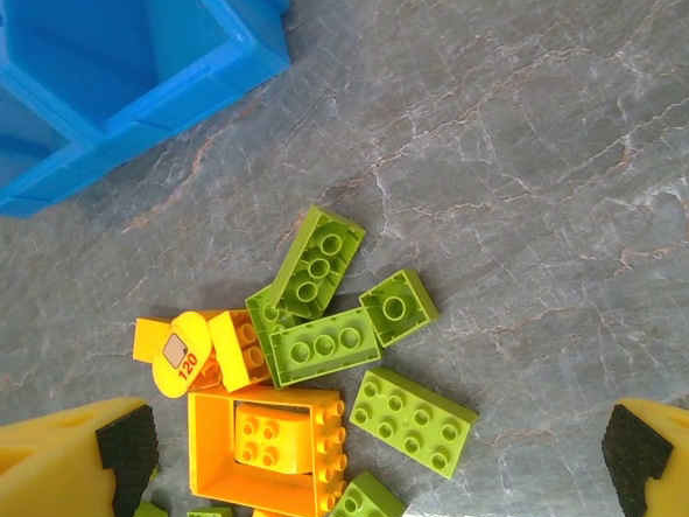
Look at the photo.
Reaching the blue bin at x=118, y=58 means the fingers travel 19.2 centimeters to the left, 5.1 centimeters up and 29.3 centimeters forward.
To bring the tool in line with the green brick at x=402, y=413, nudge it right.
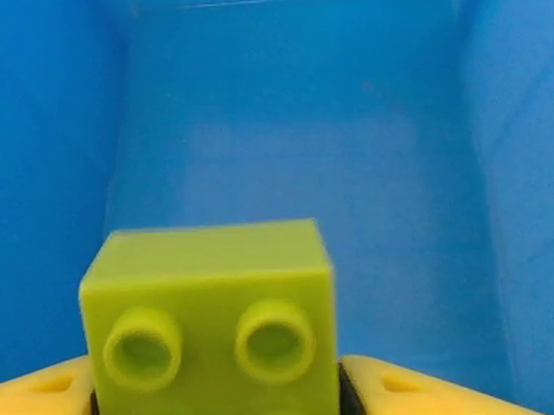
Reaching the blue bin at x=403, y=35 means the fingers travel 6.4 centimeters to the right, 2.5 centimeters up and 14.0 centimeters forward.
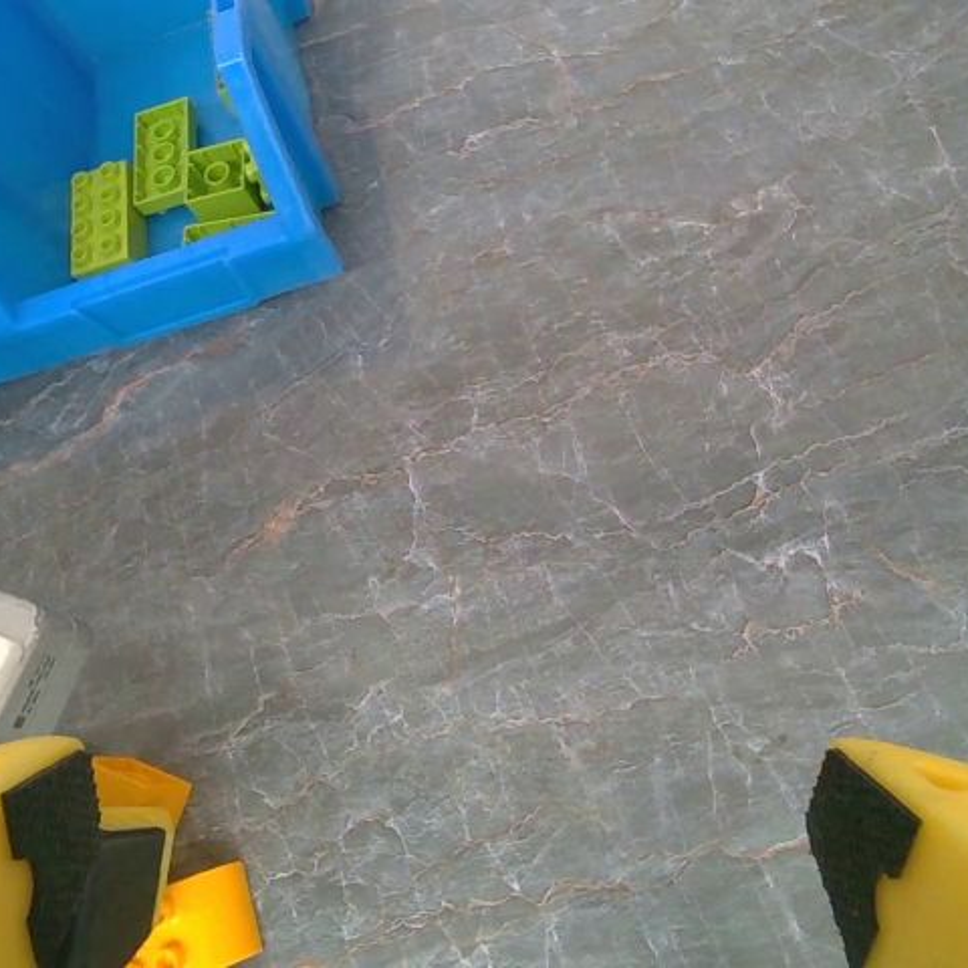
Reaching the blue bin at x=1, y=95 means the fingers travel 21.4 centimeters to the left, 7.3 centimeters up and 34.5 centimeters forward.
